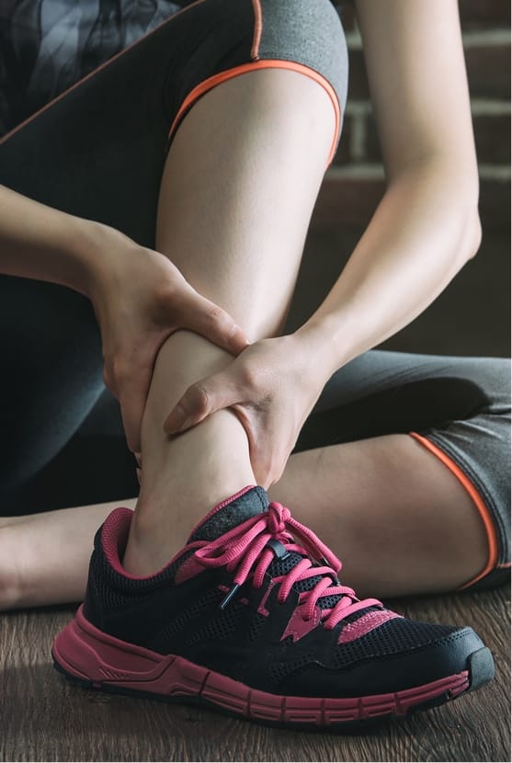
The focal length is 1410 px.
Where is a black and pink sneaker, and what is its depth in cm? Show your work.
Pixel: (259, 627)
Edges: (86, 597), (491, 671)
Apparent size = √((491 − 86)² + (671 − 597)²) = 412 px
Actual size ≈ 25.5 cm
Distance from the camera = focal length × actual size ÷ apparent size = 1410 × 25.5 ÷ 412 = 87.3 cm
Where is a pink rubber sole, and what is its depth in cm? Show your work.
Pixel: (219, 688)
Edges: (53, 654), (461, 691)
Apparent size = √((461 − 53)² + (691 − 654)²) = 410 px
Actual size ≈ 25.5 cm
Distance from the camera = focal length × actual size ÷ apparent size = 1410 × 25.5 ÷ 410 = 87.7 cm
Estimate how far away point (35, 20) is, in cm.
110.1
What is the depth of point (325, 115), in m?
1.014
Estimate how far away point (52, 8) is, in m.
1.108
